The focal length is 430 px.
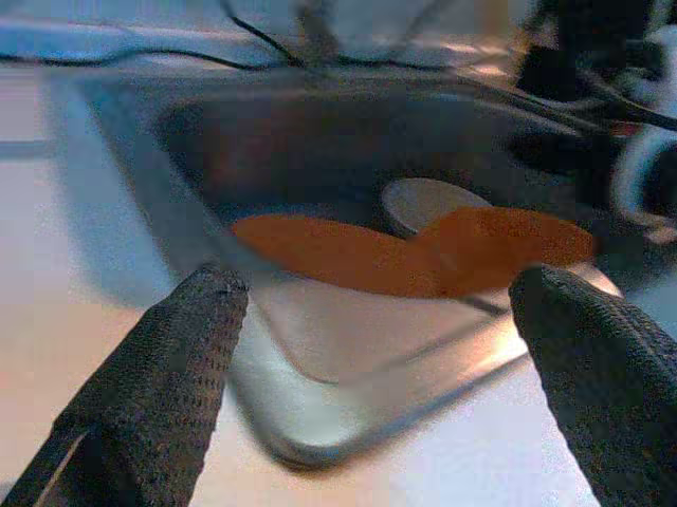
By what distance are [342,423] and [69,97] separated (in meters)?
0.364

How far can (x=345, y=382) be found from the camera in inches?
6.16

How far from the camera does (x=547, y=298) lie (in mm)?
87

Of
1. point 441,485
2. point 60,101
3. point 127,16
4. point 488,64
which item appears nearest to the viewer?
point 441,485

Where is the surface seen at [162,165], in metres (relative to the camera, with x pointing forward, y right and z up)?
(0.286, -0.118, 0.062)

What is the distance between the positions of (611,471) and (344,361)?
0.106 m

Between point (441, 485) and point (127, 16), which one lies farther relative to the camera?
point (127, 16)

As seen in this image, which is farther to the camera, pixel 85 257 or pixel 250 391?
pixel 85 257

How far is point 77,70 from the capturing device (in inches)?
15.97

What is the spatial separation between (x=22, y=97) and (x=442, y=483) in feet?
1.332

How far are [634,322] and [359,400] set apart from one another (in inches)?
3.94

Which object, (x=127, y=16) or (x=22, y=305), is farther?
(x=127, y=16)

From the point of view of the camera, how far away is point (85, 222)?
0.729 ft

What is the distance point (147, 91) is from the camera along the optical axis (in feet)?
1.290

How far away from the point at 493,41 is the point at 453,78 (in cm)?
16.7

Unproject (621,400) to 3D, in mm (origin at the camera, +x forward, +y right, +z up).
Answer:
(66, 43, -22)

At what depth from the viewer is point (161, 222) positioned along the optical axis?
0.230 metres

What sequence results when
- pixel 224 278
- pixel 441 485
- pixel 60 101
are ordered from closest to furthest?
pixel 224 278, pixel 441 485, pixel 60 101

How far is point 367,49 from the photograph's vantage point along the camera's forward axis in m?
0.600

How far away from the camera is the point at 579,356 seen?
7.7 centimetres

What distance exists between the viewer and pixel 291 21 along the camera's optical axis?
0.515 m

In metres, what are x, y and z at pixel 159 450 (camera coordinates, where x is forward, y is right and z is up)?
(0.061, -0.026, -0.027)
